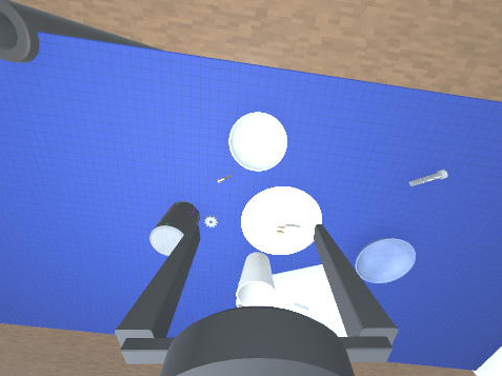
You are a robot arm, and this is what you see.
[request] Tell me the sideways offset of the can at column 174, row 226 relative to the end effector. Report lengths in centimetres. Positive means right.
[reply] -15.9
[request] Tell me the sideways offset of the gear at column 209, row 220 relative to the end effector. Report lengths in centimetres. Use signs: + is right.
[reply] -11.3
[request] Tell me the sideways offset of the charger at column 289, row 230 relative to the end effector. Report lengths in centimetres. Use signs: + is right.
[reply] +7.6
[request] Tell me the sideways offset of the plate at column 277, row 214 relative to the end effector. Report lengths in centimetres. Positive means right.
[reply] +4.7
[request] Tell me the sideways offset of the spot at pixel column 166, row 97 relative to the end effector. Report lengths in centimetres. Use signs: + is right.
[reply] -16.9
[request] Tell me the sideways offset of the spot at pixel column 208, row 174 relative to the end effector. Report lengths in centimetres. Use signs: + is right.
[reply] -10.5
